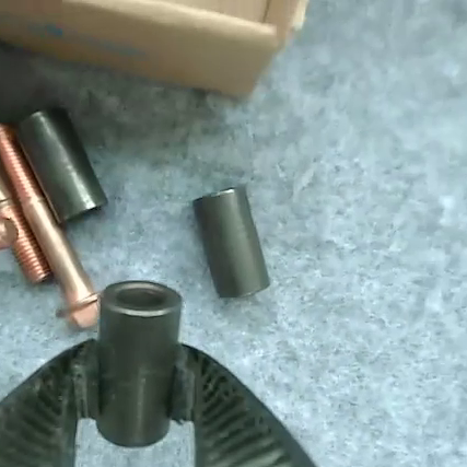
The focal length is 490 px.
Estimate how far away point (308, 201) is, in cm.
16.5
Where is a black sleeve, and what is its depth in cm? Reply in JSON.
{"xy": [140, 357], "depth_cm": 10.7}
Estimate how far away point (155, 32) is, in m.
0.11
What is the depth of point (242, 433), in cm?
9.3
